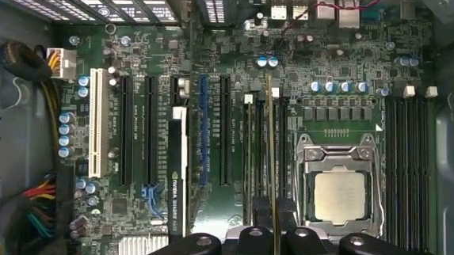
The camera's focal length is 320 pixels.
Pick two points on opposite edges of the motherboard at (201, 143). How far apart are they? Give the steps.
True size ~ 27.5 cm
Opposite edges: (59, 151), (388, 134)
Size in the image = sqrt((388 - 59)**2 + (151 - 134)**2) = 329 px
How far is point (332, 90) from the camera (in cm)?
27.2
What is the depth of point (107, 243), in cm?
25.5
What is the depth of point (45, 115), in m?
0.246
